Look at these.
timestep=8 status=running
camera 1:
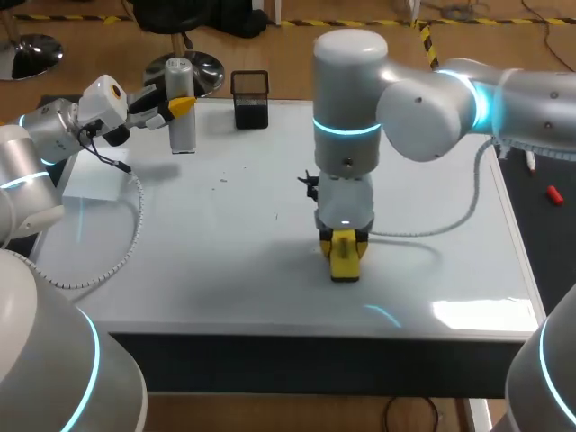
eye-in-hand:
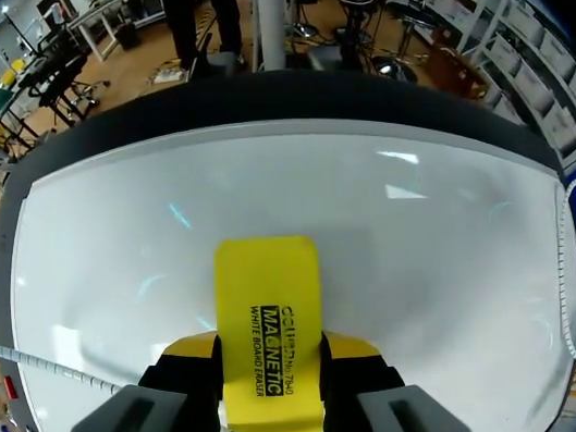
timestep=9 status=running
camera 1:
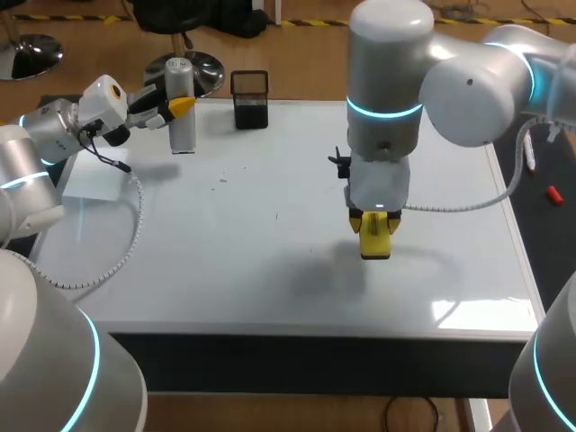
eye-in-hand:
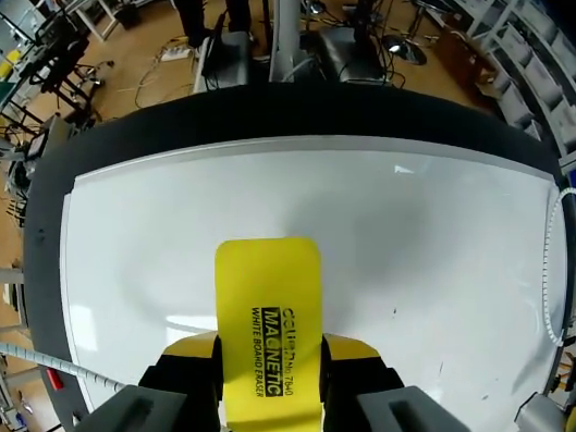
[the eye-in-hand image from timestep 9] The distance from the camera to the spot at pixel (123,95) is 1167 millimetres.
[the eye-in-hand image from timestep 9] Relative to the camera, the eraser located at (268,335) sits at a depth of 85 millimetres.
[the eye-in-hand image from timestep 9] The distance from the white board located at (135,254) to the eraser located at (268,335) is 175 millimetres.
